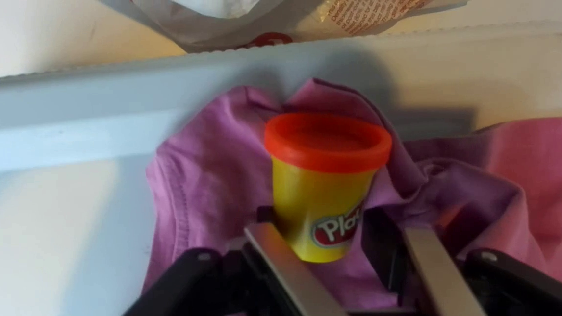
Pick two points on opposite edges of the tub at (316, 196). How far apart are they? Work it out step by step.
Real span ≈ 6.4 cm
Opposite edges: (328, 113), (328, 262)
Span in the image = 262 - 113 = 149 px
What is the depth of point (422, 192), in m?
0.160
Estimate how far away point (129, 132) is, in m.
0.179
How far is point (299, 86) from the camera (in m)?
0.176
